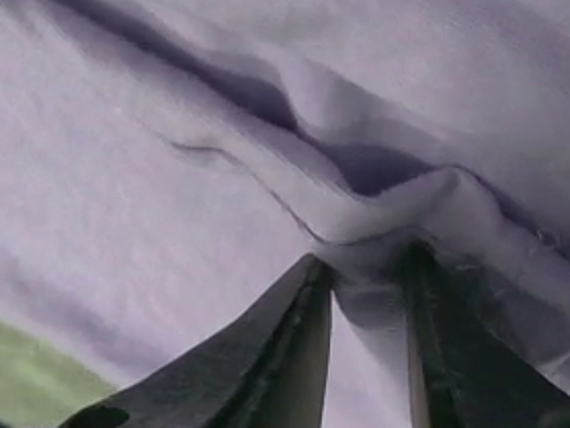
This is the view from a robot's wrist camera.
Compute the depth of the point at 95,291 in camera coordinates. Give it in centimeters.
21.0 cm
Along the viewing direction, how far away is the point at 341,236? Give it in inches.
5.6 in
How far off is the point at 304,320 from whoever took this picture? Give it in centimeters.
12.6 cm
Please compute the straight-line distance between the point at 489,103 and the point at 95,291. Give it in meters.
0.130 m
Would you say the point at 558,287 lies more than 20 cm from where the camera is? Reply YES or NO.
NO
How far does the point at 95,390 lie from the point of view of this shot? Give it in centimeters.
25.5 cm
